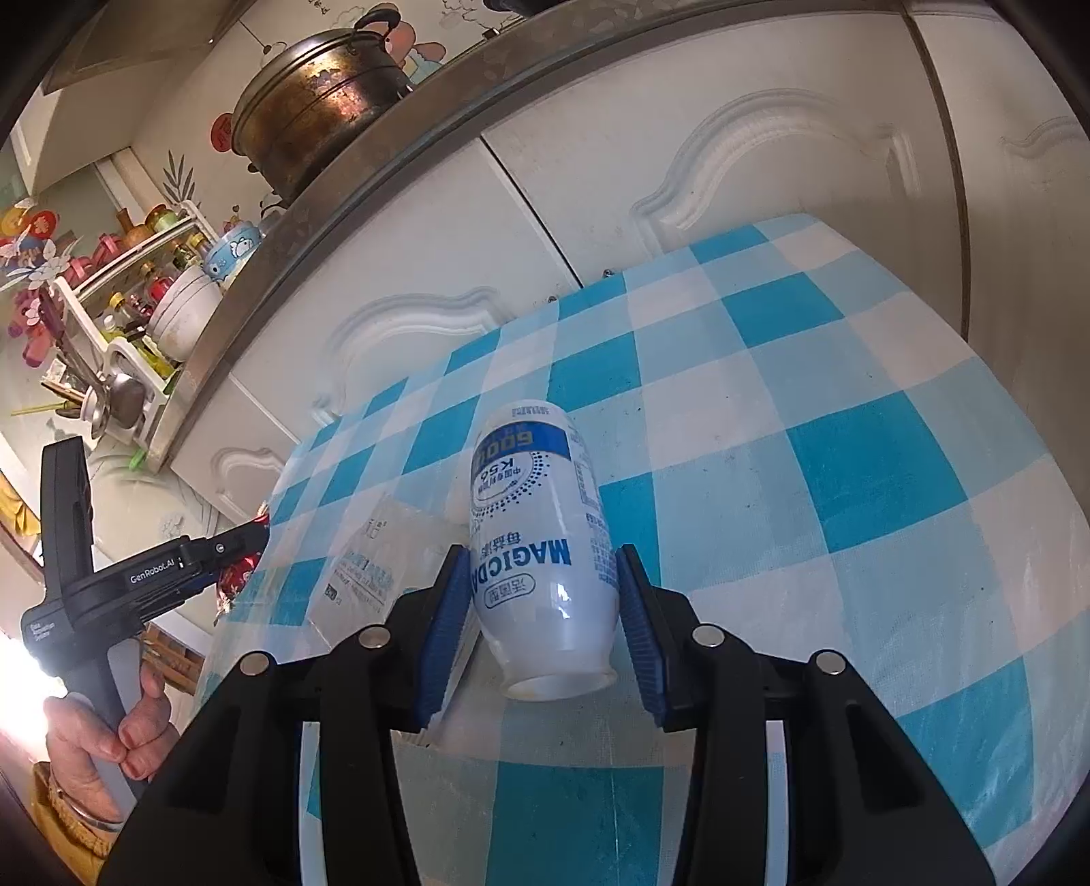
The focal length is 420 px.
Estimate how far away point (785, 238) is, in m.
0.229
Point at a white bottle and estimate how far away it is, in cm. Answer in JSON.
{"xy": [539, 533], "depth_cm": 10.3}
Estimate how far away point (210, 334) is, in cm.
34.5
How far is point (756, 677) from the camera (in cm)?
6.1
